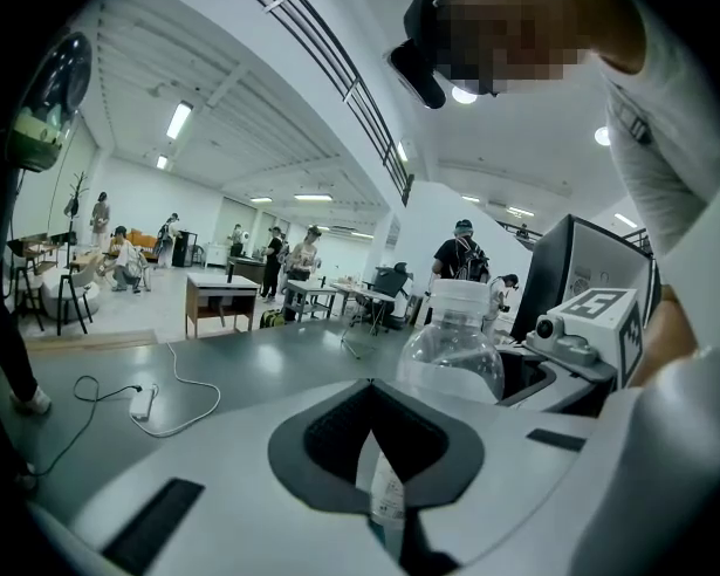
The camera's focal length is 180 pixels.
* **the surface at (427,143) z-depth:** 14.8 ft
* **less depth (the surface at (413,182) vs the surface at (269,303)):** the surface at (269,303)
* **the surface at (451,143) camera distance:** 15.4 ft
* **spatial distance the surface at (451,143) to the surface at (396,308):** 20.0 ft
